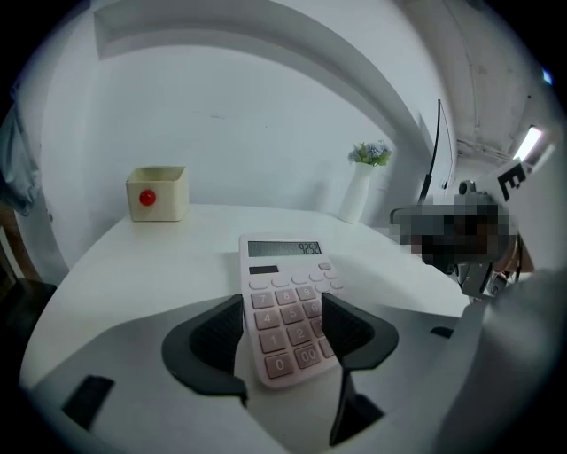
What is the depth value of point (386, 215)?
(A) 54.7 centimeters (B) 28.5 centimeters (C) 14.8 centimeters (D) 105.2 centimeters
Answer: (D) 105.2 centimeters
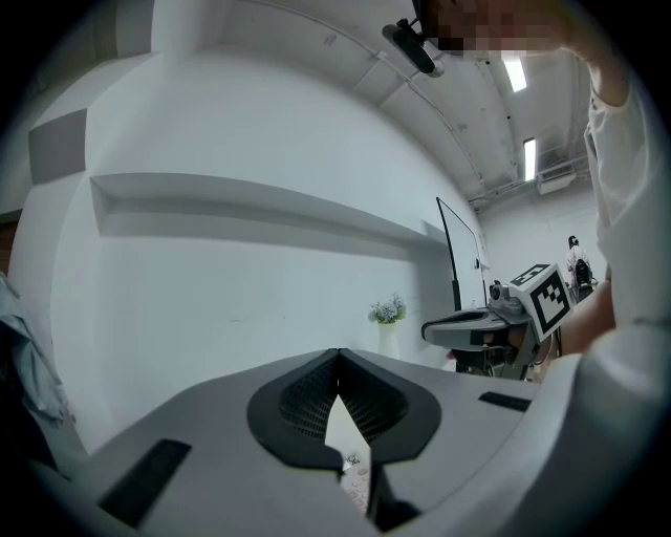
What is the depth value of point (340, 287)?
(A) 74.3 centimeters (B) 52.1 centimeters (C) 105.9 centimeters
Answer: (A) 74.3 centimeters
